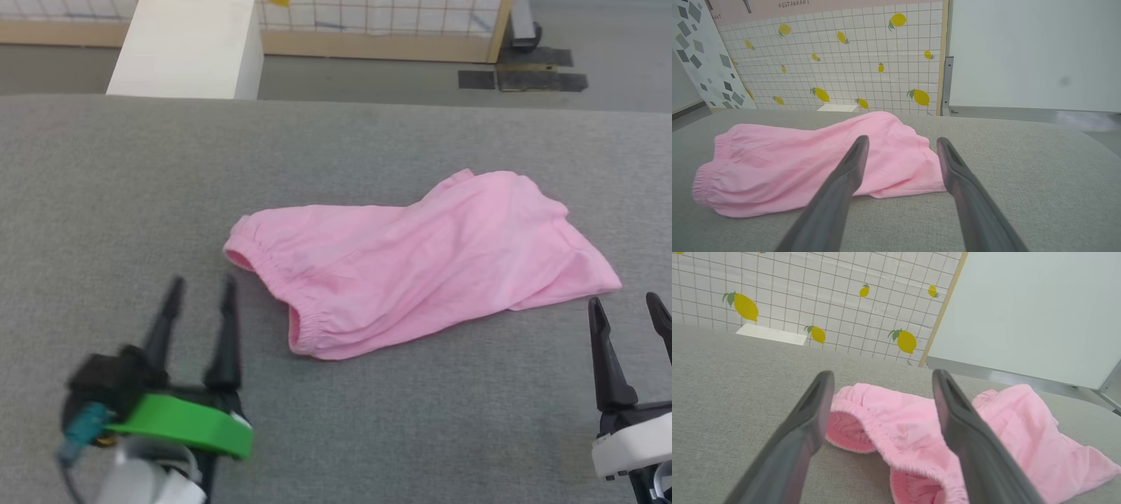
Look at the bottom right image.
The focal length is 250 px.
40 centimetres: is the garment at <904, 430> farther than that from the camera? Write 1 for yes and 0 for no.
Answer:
0
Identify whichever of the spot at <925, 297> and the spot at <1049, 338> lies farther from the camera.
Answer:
spot at <1049, 338>
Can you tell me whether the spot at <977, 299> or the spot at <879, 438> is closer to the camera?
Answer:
spot at <879, 438>
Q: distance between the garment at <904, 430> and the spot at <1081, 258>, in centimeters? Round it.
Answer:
120
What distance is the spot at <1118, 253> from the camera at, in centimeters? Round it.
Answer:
102
